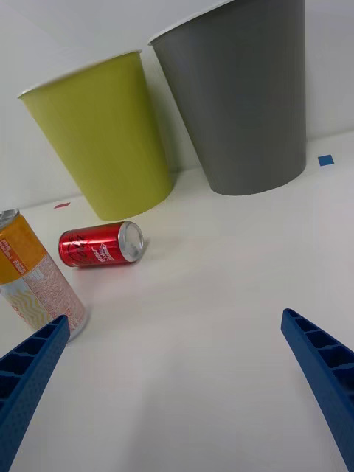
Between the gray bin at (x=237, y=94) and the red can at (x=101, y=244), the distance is 24 centimeters.
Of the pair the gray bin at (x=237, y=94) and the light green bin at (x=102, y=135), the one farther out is the light green bin.
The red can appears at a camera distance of 35 centimeters.
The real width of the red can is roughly 5 centimeters.
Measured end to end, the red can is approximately 11 centimeters.
